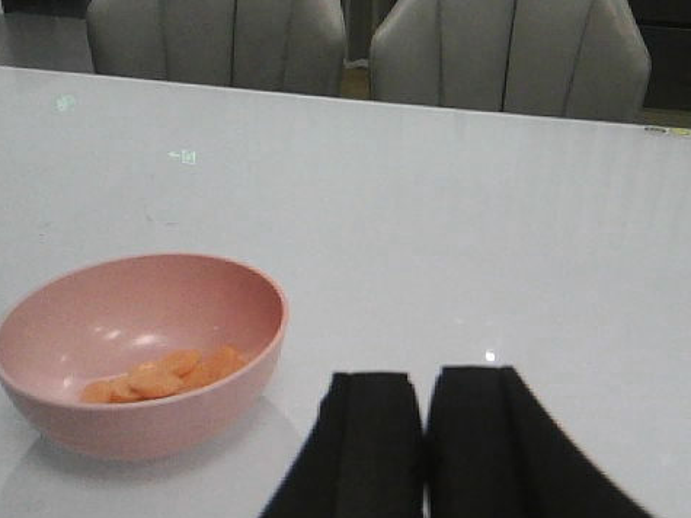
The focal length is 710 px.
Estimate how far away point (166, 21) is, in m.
1.357
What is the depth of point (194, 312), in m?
0.413
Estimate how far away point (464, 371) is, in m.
0.107
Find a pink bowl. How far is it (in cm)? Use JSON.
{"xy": [112, 316], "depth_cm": 39.5}
